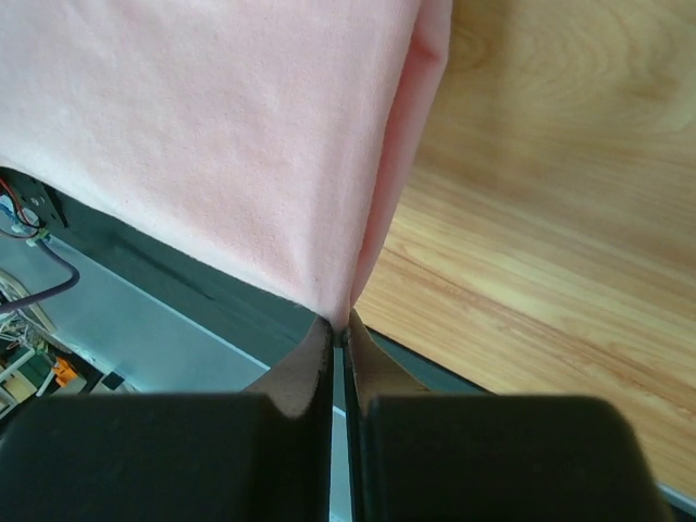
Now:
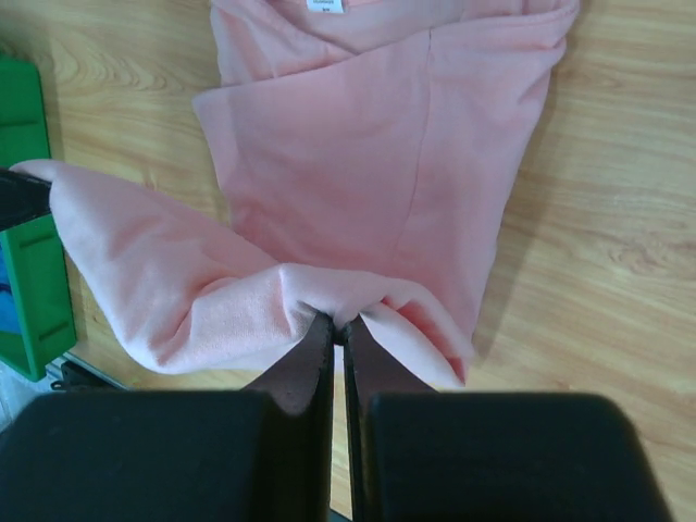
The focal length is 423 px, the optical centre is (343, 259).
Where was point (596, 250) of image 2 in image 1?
out of view
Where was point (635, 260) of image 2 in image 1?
out of view
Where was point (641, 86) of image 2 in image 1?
out of view
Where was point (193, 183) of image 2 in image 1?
out of view
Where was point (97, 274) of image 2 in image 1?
out of view
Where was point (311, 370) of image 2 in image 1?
on the gripper
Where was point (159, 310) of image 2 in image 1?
out of view
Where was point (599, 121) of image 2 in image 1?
out of view
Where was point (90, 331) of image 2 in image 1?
out of view
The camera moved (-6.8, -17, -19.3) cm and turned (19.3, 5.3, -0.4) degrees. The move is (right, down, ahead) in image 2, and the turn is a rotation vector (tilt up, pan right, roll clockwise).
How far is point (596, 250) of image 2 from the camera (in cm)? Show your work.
In image 1: out of view, so can't triangulate
Depth by eye ≈ 24.1 cm
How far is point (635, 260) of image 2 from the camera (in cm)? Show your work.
In image 1: out of view, so can't triangulate
Depth by eye ≈ 23.4 cm
